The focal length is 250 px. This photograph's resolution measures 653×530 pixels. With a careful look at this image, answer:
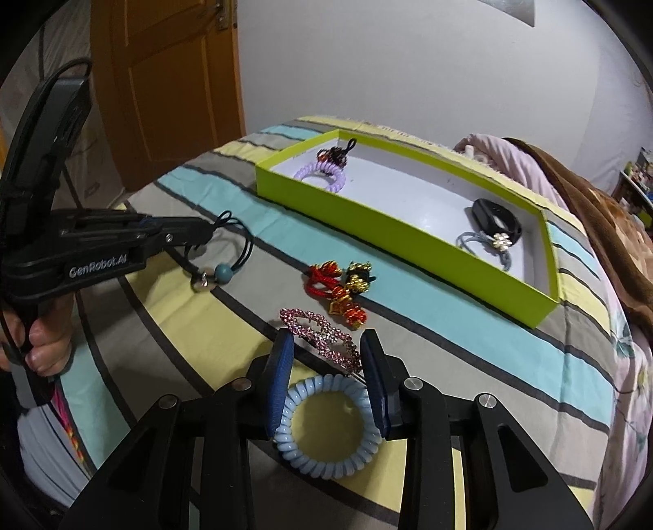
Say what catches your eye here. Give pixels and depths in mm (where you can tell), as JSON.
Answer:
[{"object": "pink rhinestone clip", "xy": [322, 334], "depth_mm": 134}, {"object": "pale blue spiral hair tie", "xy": [326, 426]}, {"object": "wooden door", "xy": [171, 82]}]

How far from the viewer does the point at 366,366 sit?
0.10 metres

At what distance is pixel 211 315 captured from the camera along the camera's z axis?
149mm

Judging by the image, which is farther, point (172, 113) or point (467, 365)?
point (172, 113)

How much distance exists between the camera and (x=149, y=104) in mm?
802

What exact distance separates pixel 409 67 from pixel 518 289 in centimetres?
125.4

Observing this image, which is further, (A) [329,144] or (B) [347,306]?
(A) [329,144]

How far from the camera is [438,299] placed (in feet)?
0.52

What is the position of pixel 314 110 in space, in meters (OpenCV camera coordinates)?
(-0.052, -0.846, 1.106)

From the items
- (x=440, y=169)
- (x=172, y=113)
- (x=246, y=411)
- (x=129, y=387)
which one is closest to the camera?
(x=246, y=411)

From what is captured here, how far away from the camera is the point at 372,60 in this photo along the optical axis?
0.85 m

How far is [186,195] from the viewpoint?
0.795ft

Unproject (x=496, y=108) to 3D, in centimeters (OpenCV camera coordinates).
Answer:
(90.5, -87.3, 87.0)

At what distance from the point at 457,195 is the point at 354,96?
1.10m

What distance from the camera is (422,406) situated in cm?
6.4

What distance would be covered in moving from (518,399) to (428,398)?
106 mm

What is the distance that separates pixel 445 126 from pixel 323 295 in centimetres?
134.1

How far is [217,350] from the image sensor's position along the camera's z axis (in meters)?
0.13
